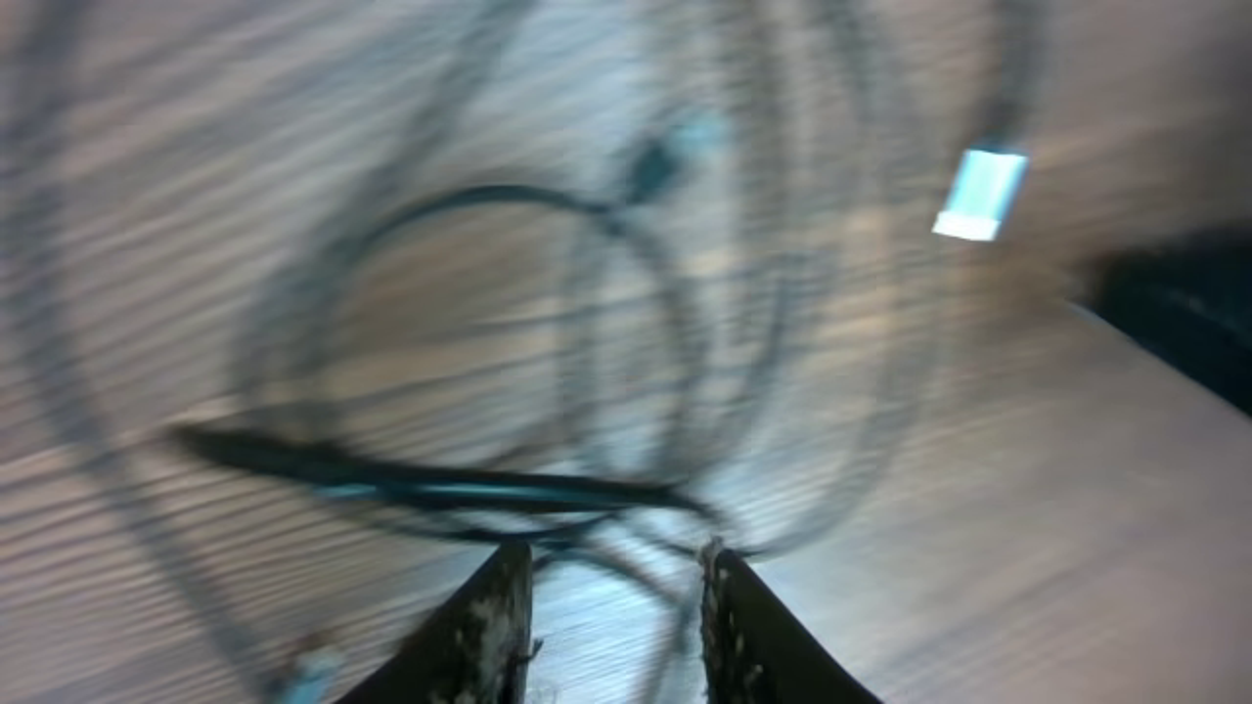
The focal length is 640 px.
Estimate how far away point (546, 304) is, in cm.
19.7
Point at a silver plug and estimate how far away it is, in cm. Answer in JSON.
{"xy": [979, 192], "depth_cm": 20.9}
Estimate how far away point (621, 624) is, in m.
0.231
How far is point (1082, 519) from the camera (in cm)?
25.1
